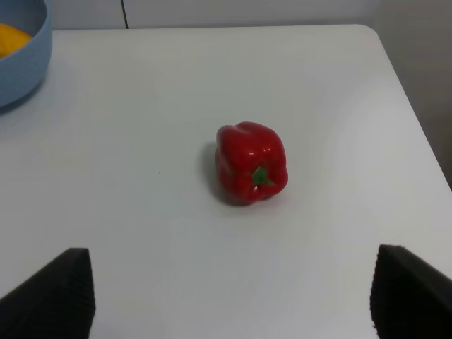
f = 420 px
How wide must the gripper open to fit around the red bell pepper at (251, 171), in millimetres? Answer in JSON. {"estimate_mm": 73}
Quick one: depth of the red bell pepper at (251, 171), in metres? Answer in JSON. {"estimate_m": 0.436}
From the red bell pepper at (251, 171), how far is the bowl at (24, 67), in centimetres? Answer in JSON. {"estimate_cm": 28.9}
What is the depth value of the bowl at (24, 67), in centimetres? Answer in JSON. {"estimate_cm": 49.2}
